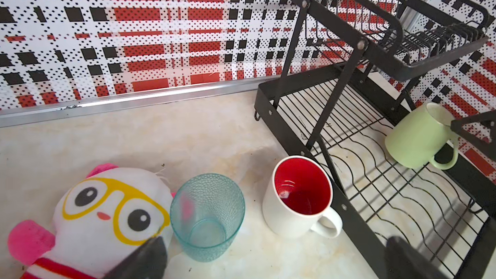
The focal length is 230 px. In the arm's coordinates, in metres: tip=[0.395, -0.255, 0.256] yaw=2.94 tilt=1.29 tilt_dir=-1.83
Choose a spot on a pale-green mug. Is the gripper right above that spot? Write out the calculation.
Pale-green mug: at (421, 134)
Going straight down, the gripper lands: below the image
Error right in the image ≈ 0.296 m
Error up in the image ≈ 0.243 m
Image right, in the arm's axes = (cos(yaw), sin(yaw)) = (cos(2.94), sin(2.94)) = (-0.980, 0.200)
Image up, in the arm's axes = (-sin(yaw), cos(yaw)) = (-0.200, -0.980)
Move = error right × image right + error up × image up = 0.296 × (-0.980, 0.200) + 0.243 × (-0.200, -0.980) = (-0.339, -0.179) m
Goal = tip + move = (0.395, -0.255) + (-0.339, -0.179) = (0.056, -0.434) m
Distance to move = √((-0.339)² + (-0.179)²) = 0.383 m
Lined up (within 0.02 m)? 0.383 ≥ 0.02, so no
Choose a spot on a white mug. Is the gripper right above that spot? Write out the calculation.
White mug: at (298, 198)
Going straight down, the gripper lands: below the image
Error right in the image ≈ 0.091 m
Error up in the image ≈ 0.154 m
Image right, in the arm's axes = (cos(yaw), sin(yaw)) = (cos(2.94), sin(2.94)) = (-0.980, 0.200)
Image up, in the arm's axes = (-sin(yaw), cos(yaw)) = (-0.200, -0.980)
Move = error right × image right + error up × image up = 0.091 × (-0.980, 0.200) + 0.154 × (-0.200, -0.980) = (-0.120, -0.133) m
Goal = tip + move = (0.395, -0.255) + (-0.120, -0.133) = (0.275, -0.388) m
Distance to move = √((-0.120)² + (-0.133)²) = 0.179 m
Lined up (within 0.02 m)? 0.179 ≥ 0.02, so no
